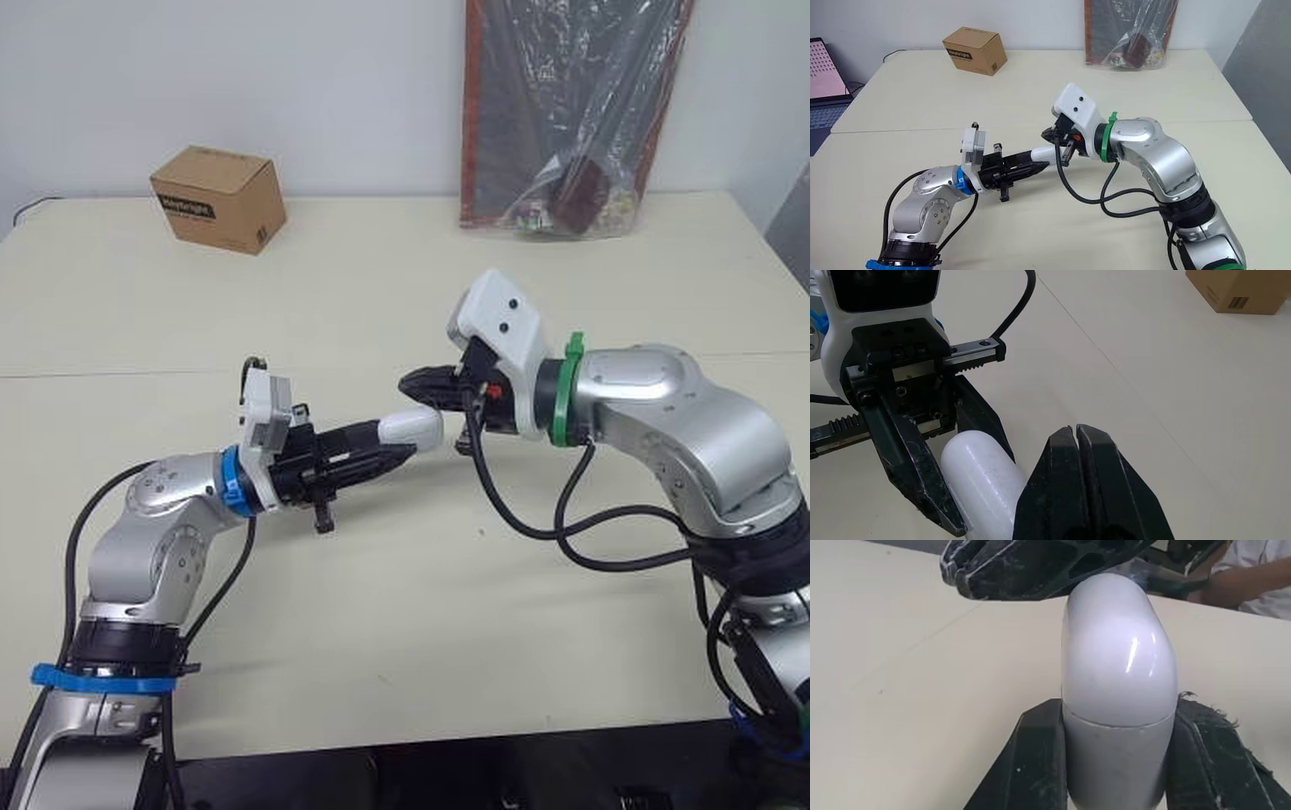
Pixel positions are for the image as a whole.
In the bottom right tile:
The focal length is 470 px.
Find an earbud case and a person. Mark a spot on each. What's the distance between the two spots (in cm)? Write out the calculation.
Earbud case: pixel (1114, 662), depth ≈ 7.6 cm
Person: pixel (1286, 570), depth ≈ 93.6 cm
Gap across the image ≈ 47.1 cm
Depth gap = 93.6 − 7.6 = 86.0 cm
Distance = √(gap across the image² + depth gap²) = √(47.1² + 86.0²) = 98.1 cm
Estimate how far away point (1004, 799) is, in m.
0.066
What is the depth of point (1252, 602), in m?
0.957
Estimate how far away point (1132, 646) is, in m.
0.077
